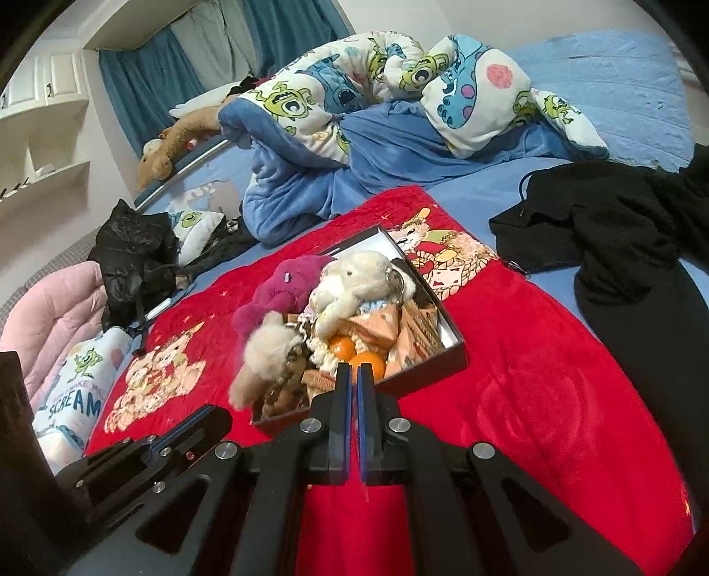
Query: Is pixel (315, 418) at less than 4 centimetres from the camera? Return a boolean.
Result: False
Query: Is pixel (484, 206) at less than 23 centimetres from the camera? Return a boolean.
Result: False
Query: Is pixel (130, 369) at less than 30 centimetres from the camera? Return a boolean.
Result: False
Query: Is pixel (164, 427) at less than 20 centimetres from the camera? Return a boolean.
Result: False
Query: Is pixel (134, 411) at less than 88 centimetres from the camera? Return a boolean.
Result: True
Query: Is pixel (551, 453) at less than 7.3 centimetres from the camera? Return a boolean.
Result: False
